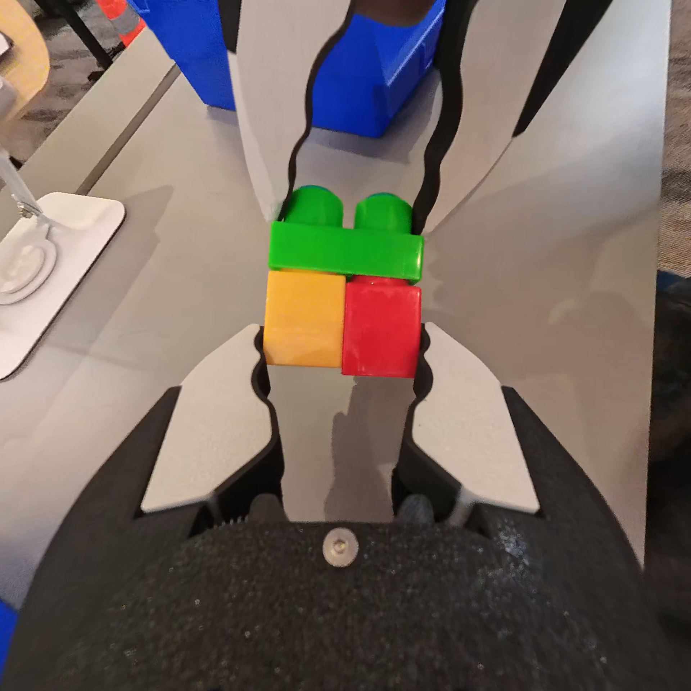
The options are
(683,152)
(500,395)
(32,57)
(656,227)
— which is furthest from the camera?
(683,152)

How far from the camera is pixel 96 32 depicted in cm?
248.0

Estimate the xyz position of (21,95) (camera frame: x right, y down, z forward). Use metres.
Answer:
(-0.254, -0.195, 0.227)

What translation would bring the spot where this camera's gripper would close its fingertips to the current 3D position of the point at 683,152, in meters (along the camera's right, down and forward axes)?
(1.146, -0.645, 0.838)

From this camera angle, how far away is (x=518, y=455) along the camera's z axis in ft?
0.224

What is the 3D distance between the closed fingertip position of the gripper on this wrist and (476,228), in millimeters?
159

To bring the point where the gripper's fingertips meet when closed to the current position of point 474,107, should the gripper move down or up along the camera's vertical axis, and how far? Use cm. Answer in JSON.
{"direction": "up", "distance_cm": 6.8}

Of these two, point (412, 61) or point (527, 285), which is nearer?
point (527, 285)

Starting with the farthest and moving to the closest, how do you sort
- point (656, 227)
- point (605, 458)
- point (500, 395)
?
1. point (656, 227)
2. point (605, 458)
3. point (500, 395)

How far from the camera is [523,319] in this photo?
19.6 centimetres

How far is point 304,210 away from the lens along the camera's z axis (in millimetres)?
121

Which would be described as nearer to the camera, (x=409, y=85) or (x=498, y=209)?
(x=498, y=209)

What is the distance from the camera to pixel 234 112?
0.365 meters

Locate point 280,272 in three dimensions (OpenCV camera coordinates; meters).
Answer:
(-0.026, -0.029, 0.116)

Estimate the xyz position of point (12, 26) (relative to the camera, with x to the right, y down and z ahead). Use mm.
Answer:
(-255, -243, 221)

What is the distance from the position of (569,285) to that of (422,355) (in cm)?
16.4

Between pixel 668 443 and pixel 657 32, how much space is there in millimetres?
360

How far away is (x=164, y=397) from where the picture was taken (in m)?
0.084

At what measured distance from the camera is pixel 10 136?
7.084ft

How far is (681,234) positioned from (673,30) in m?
1.025

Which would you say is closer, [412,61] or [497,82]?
[497,82]

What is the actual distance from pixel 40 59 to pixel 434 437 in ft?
1.315

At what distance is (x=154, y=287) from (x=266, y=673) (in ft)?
1.035

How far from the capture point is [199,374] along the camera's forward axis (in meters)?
0.093

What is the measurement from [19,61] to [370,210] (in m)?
0.324

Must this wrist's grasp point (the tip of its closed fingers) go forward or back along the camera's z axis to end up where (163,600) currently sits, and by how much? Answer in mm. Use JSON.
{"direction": "back", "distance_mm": 100}

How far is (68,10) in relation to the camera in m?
1.802
